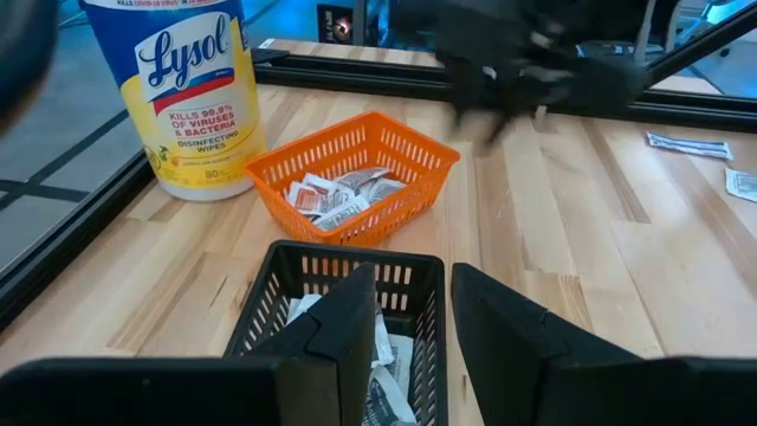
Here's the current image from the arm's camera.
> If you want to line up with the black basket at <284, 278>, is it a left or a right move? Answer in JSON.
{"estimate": "left"}
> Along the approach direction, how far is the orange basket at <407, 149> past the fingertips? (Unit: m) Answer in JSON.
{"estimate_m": 0.281}
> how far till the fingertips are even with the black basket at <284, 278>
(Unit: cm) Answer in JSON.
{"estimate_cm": 13.7}
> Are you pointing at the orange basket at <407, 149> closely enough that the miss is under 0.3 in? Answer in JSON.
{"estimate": false}
